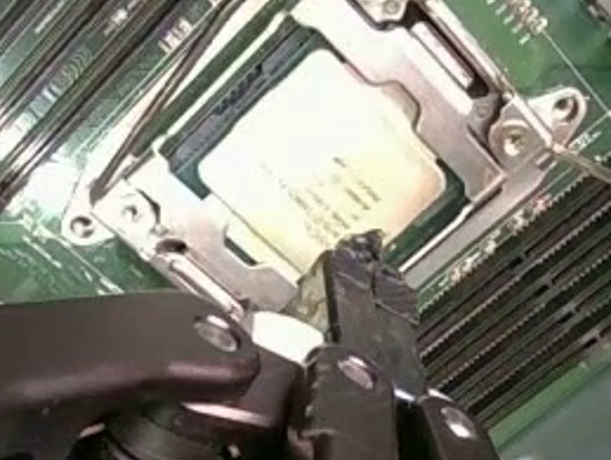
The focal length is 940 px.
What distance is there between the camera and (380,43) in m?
0.192

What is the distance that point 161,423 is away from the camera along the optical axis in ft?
0.365

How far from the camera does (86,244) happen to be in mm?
214

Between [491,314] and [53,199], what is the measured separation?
4.16 inches

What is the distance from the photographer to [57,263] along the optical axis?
216 mm

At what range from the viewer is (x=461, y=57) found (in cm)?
19.8

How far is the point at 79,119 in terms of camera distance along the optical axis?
201 mm

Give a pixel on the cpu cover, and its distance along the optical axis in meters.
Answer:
[411, 3], 0.195 meters

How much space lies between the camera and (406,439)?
0.415ft

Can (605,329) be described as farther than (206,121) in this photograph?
Yes

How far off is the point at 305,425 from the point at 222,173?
0.101 meters

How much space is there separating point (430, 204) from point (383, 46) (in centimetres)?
3.8

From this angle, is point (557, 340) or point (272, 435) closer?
point (272, 435)

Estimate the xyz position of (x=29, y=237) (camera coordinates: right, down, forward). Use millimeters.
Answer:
(-63, 2, 213)

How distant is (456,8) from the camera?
198 mm

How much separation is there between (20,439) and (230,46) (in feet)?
0.398

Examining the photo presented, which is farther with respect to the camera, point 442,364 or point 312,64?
point 442,364

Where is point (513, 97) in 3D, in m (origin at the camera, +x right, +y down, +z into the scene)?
(0.043, -0.027, 0.202)
